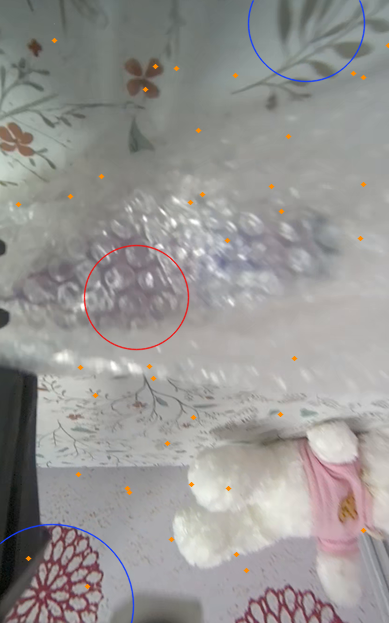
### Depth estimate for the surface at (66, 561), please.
It's about 54.0 centimeters away.

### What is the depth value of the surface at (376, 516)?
40.3 centimeters.

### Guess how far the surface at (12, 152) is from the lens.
The depth is 10.2 centimeters.

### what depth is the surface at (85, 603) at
I'd say 51.9 centimeters.

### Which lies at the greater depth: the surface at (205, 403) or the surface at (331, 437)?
The surface at (331, 437) is the farther one.

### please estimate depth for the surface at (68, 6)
I'd estimate 7.4 centimeters.

